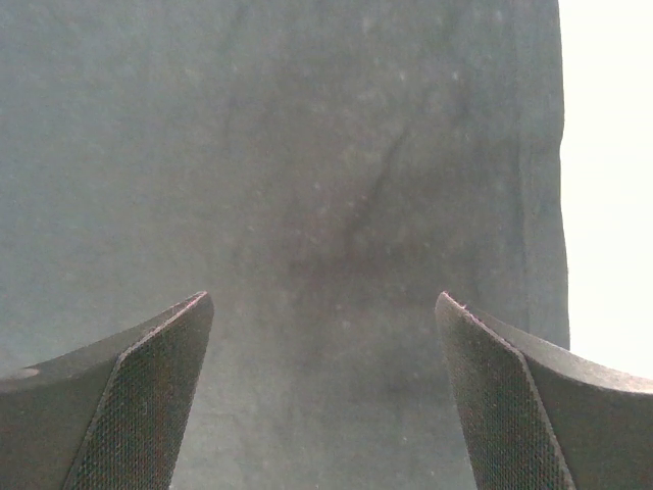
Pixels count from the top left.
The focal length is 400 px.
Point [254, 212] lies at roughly 22.0 cm from the camera.
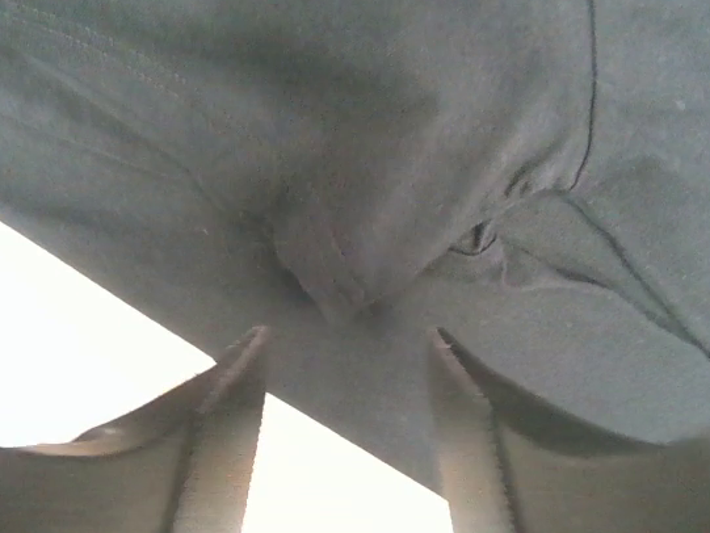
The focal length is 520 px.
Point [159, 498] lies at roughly 6.3 cm from the camera.
